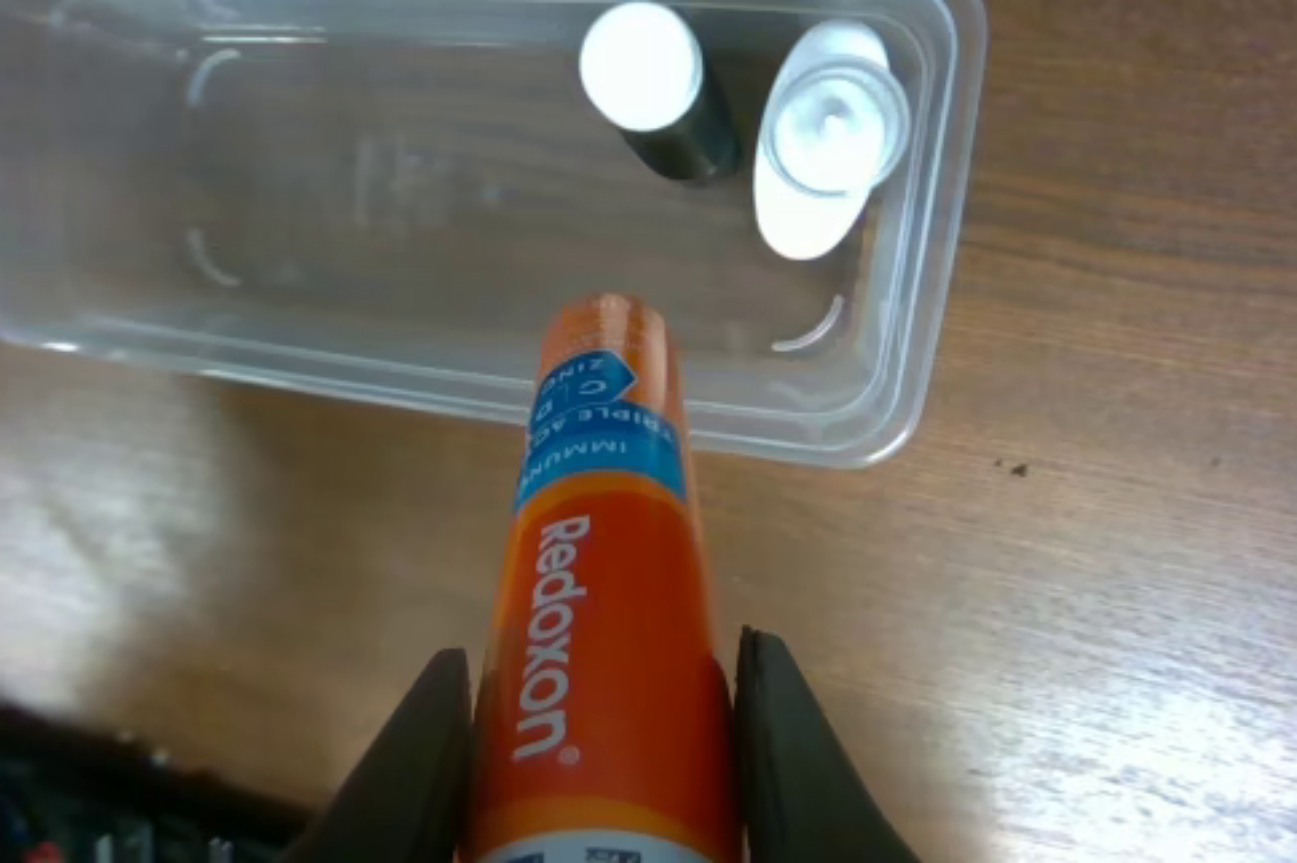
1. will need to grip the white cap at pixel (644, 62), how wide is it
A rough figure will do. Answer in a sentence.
The breadth of the white cap at pixel (644, 62) is about 3 centimetres.
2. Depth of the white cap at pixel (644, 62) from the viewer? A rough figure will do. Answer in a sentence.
The z-distance from the camera to the white cap at pixel (644, 62) is 22 centimetres.
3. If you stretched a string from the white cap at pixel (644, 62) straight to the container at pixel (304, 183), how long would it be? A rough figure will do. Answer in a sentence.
Measured in 3D, the distance from the white cap at pixel (644, 62) to the container at pixel (304, 183) is 21 centimetres.
